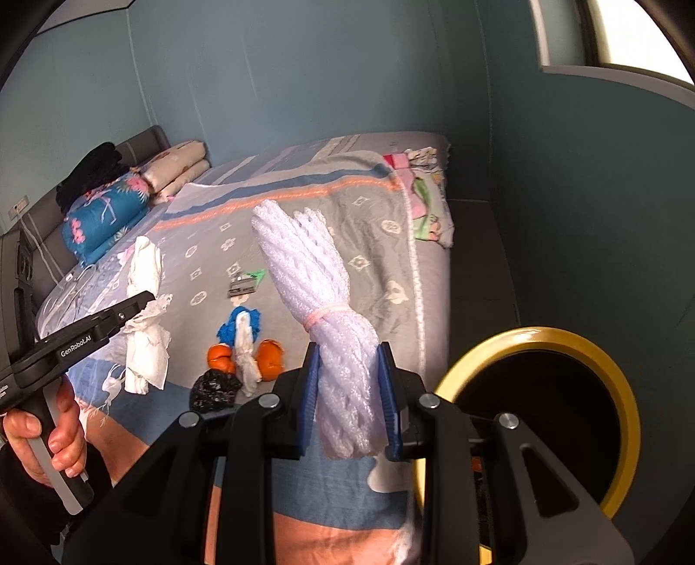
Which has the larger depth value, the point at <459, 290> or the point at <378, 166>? point at <459, 290>
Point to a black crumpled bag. <213, 388>
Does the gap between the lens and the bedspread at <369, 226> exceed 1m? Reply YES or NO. NO.
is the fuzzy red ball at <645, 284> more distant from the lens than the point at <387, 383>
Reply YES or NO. Can't see any fuzzy red ball.
